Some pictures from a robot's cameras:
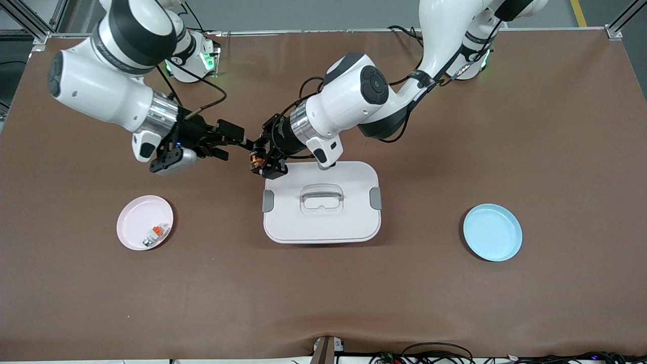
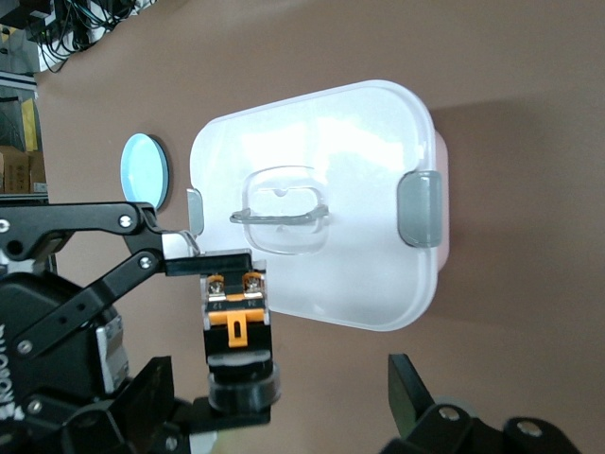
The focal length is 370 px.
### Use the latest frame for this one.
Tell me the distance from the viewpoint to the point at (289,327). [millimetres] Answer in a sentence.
Relative to the camera, the point at (289,327) sits at a depth of 626 millimeters.

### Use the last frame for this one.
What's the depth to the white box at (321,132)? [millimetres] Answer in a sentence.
From the lens, the white box at (321,132) is about 366 millimeters away.

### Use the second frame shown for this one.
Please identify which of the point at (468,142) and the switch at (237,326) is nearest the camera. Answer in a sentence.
Between the point at (468,142) and the switch at (237,326), the one that comes first in depth is the switch at (237,326).

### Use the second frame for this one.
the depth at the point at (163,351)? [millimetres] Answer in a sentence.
The estimated depth of the point at (163,351) from the camera is 883 millimeters.

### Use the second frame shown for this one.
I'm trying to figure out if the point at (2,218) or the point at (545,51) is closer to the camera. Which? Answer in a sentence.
Between the point at (545,51) and the point at (2,218), the nearer to the camera turns out to be the point at (2,218).

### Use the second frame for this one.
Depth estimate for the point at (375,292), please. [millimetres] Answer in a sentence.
The camera depth at the point at (375,292) is 348 millimeters.

